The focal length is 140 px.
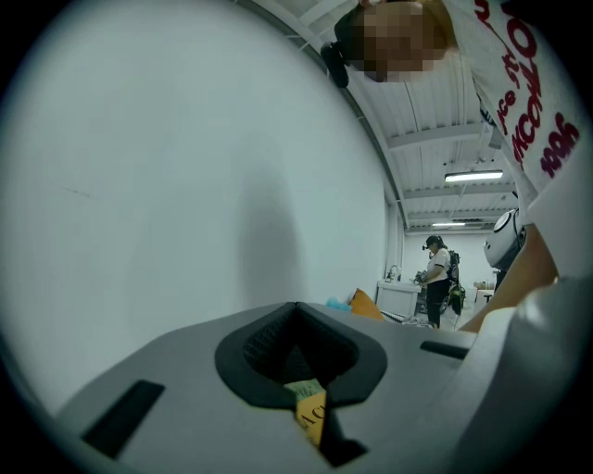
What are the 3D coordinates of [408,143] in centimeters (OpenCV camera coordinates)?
(164.5, -135.4, 152.4)

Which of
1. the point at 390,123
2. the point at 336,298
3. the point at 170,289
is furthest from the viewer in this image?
the point at 390,123

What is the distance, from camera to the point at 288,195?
1.784 ft

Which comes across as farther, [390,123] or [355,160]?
[390,123]

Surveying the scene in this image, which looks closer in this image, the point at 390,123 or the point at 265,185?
the point at 265,185

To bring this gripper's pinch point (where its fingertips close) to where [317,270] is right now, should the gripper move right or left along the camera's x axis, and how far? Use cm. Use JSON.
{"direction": "right", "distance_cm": 9.2}

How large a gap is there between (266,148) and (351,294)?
1.045 m

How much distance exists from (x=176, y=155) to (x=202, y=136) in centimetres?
9.9

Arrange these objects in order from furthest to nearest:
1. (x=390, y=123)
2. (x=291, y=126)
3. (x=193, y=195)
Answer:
(x=390, y=123) > (x=291, y=126) > (x=193, y=195)

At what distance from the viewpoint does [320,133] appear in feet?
2.405

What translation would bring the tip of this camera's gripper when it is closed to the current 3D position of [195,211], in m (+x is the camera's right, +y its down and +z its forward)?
(-0.268, -0.115, 0.201)

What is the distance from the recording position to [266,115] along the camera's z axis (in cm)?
46.7

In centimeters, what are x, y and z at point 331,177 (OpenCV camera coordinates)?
(20.5, -34.5, 78.4)

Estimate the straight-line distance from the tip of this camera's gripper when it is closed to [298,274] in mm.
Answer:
470

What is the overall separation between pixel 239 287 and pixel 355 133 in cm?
164.8

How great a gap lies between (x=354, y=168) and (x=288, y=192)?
843 millimetres

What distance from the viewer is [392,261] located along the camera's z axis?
2.831 metres

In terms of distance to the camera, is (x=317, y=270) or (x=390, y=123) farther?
(x=390, y=123)

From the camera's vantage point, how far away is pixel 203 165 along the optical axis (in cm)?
32.2

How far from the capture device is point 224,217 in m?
0.368

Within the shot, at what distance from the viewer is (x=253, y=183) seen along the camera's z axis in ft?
1.427

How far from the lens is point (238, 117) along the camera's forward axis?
0.385 metres

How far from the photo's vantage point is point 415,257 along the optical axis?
414.1 cm

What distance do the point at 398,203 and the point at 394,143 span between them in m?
1.777

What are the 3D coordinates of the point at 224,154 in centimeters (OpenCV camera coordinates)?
(-21.8, -24.7, 36.3)

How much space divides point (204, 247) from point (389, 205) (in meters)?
3.519

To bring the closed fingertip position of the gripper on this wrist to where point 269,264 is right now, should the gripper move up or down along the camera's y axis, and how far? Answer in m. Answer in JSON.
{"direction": "down", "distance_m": 0.046}
